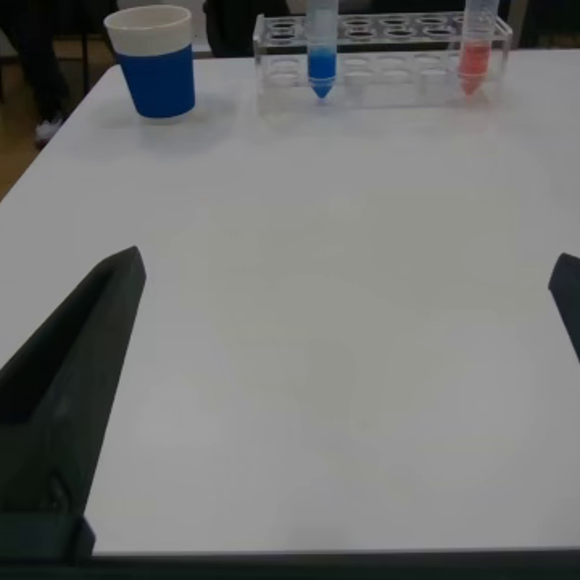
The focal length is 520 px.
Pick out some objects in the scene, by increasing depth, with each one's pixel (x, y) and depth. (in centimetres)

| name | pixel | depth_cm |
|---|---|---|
| blue and white paper cup | [152, 44] | 45.0 |
| tube with blue liquid | [321, 21] | 46.4 |
| tube with red liquid | [488, 29] | 46.9 |
| clear plastic tube rack | [408, 58] | 61.2 |

